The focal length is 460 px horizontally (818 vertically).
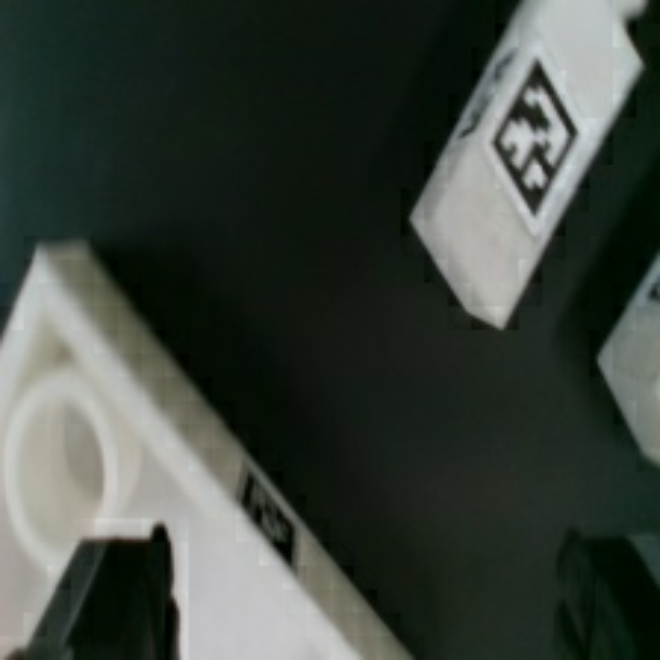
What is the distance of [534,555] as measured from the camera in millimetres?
183

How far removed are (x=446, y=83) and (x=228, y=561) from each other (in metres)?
0.13

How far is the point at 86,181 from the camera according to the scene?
0.16 m

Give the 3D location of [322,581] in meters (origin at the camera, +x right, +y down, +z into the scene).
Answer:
(-0.004, 0.049, 0.159)

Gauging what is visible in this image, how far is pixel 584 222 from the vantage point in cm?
17.7

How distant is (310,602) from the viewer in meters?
0.14

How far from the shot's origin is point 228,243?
16.7 cm

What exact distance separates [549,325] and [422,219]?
6.0 cm

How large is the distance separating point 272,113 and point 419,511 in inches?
3.93

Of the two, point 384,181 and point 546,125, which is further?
point 384,181

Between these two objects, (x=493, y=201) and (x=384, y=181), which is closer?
(x=493, y=201)

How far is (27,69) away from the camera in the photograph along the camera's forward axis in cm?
15.8

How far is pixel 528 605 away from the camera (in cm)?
18.4

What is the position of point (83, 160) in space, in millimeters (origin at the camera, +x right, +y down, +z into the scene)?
(-86, -32, 161)

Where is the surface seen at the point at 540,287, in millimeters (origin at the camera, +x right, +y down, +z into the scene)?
(78, -8, 177)

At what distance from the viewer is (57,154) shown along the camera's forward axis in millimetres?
160

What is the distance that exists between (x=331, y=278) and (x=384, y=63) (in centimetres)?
4.7

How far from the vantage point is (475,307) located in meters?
0.16

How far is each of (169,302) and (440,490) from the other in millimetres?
108

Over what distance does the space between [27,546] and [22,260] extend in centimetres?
5.8
